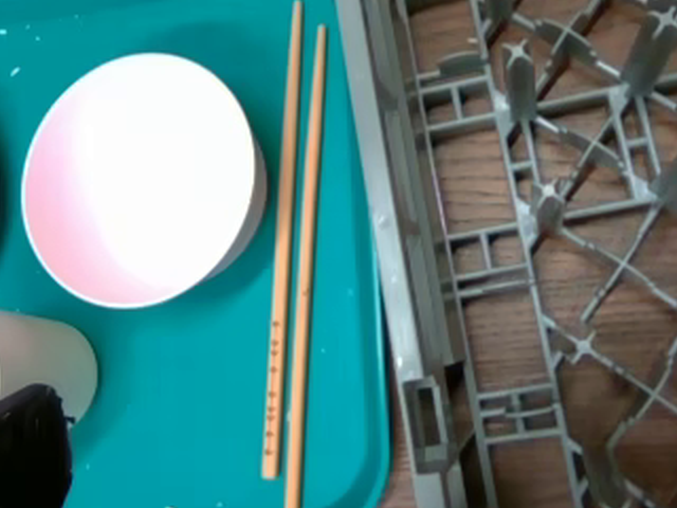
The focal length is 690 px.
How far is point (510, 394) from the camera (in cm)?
29.8
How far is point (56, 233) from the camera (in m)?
0.328
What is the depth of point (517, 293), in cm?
31.6
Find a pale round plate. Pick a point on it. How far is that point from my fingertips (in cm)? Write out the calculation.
Where the fingertips would meet: at (390, 425), depth ≈ 9.5 cm
Pale round plate: at (147, 168), depth ≈ 36.0 cm
Ahead = object depth − fingertip depth = 36.0 − 9.5 = 26.5 cm
Right of the fingertips ≈ -12.8 cm
Down from the fingertips ≈ -3.7 cm
Distance = √(ahead² + right² + down²) = √(26.5² + (-12.8)² + (-3.7)²) = 29.7 cm
